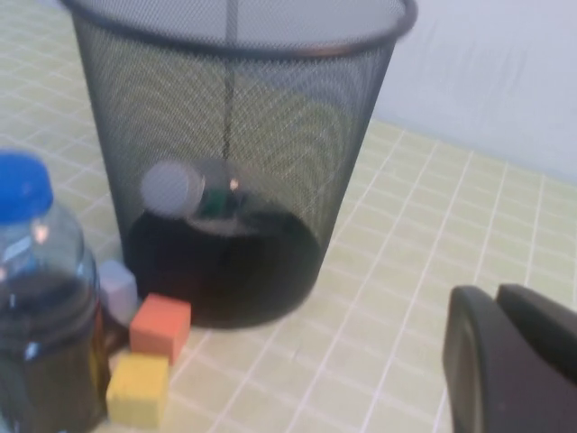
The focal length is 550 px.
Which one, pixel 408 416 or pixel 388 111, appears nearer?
pixel 408 416

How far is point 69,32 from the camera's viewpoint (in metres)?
0.941

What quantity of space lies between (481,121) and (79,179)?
52.6 centimetres

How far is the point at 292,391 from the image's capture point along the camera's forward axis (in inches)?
17.44

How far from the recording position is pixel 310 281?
0.510m

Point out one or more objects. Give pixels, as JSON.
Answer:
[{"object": "mesh", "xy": [184, 191]}]

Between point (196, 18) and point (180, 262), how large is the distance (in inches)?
9.60

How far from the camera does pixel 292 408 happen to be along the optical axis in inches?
17.01

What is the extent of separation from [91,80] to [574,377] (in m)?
0.346

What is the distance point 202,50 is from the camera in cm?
30.1

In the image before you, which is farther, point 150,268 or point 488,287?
point 488,287

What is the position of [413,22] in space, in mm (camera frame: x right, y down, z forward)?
(81, -132, 352)

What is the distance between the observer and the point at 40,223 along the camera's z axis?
29.3 centimetres

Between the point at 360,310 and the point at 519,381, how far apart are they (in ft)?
1.461

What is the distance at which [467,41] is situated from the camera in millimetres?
700

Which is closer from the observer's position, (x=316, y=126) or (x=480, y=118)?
(x=316, y=126)

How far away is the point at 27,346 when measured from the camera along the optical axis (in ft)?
1.003

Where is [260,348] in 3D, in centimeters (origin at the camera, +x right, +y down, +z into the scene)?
(-2.3, 10.4, 47.3)
